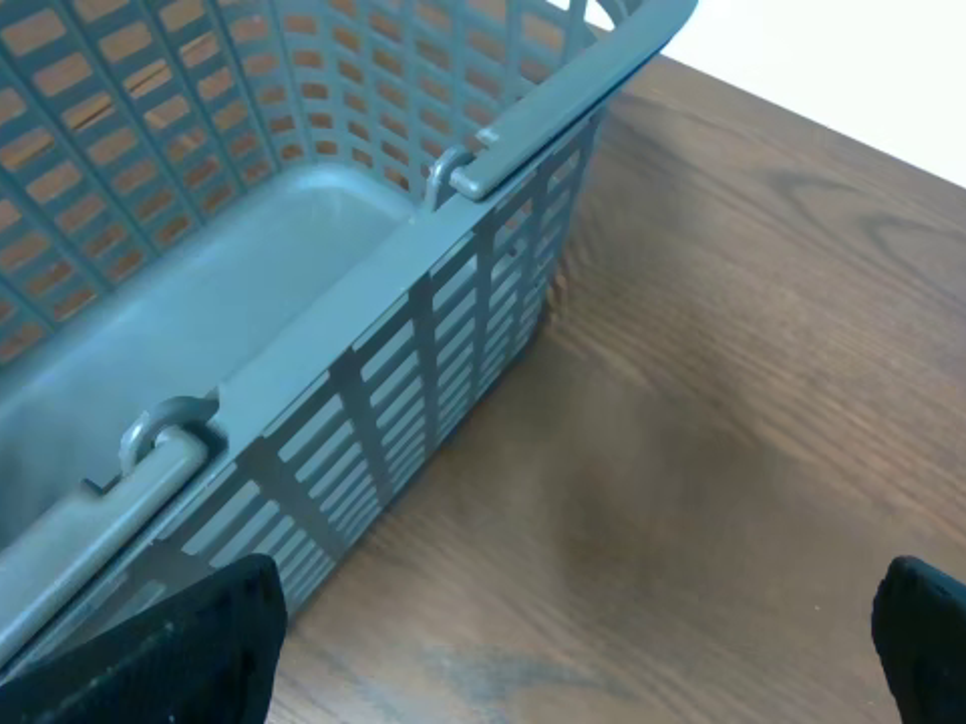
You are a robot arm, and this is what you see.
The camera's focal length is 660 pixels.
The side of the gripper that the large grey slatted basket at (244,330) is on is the left.
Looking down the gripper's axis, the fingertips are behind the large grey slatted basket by 33.0 centimetres.
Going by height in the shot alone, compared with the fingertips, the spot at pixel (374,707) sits lower.
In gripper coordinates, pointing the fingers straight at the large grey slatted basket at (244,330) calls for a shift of 22.3 centimetres to the left and 10.0 centimetres down.
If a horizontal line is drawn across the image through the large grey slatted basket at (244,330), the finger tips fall below it.
